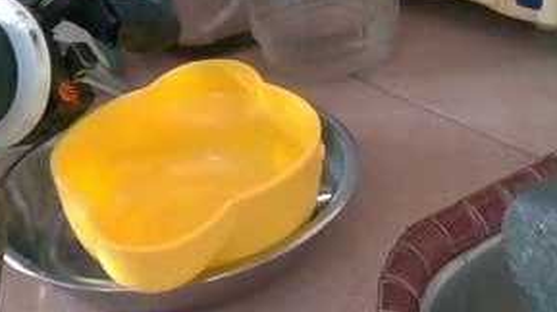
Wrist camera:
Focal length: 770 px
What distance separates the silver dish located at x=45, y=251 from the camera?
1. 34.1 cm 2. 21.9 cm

1

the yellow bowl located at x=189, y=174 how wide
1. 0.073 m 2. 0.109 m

2

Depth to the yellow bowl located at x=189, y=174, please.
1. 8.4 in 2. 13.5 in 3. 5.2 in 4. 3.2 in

2

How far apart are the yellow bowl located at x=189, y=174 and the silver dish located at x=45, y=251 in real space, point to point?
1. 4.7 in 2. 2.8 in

2

